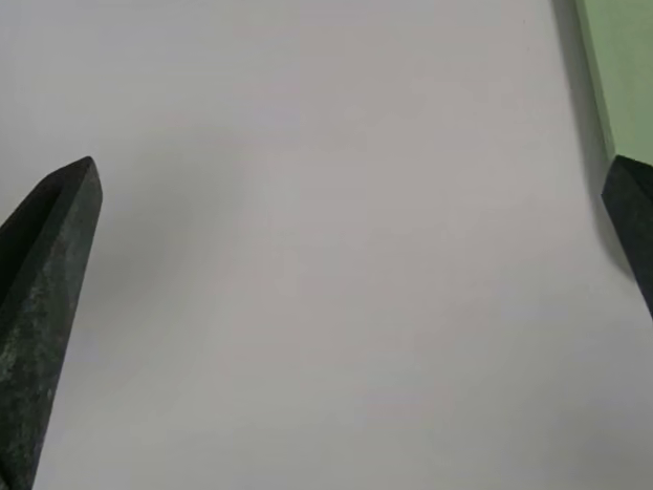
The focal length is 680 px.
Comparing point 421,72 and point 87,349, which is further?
point 421,72

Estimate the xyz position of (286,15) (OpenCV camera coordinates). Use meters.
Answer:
(-0.019, -0.108, 0.310)

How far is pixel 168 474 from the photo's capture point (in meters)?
0.286

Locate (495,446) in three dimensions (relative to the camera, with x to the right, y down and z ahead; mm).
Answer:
(71, 84, 295)

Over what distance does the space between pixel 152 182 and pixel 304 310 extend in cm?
8.8

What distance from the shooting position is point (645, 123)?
31.2 cm

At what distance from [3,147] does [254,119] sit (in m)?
0.114

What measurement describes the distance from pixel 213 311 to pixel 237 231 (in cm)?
3.6

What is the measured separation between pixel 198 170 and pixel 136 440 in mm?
118

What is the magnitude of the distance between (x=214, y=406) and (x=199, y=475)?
29 mm

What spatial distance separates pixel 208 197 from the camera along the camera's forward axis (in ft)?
0.979

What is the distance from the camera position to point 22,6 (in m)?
0.302

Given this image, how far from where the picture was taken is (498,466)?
0.967 feet

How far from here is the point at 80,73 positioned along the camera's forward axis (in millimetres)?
301

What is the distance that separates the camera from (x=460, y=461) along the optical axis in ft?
0.964

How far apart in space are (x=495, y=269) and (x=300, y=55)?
13.1 cm

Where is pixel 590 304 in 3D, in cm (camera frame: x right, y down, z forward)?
(11.5, 2.6, 30.4)

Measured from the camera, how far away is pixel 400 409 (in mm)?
294

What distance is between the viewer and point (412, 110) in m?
0.308

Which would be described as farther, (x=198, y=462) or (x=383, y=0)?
(x=383, y=0)
